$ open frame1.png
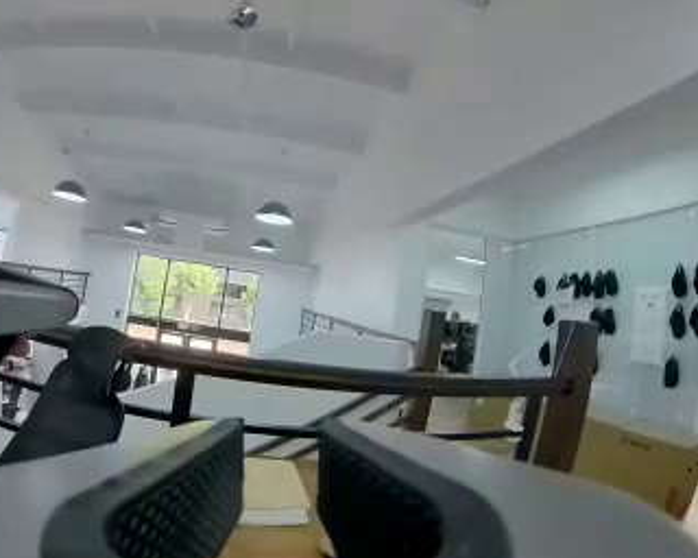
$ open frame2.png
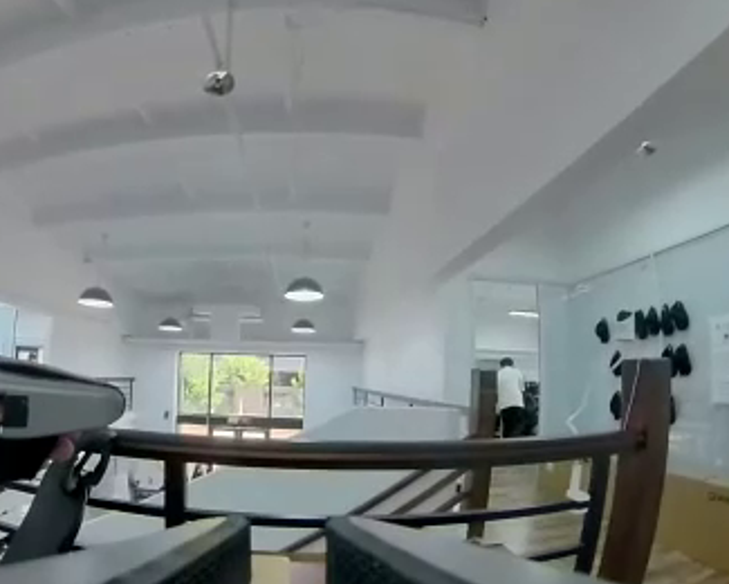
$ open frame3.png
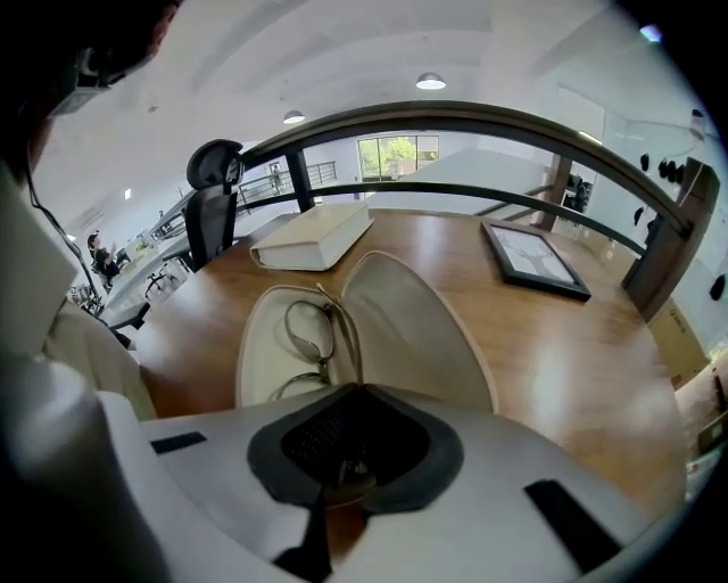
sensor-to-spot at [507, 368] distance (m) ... 0.11
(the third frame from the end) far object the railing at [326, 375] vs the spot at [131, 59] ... spot at [131, 59]
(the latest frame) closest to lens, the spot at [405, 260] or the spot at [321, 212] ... spot at [405, 260]
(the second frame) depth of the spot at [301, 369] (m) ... 5.43
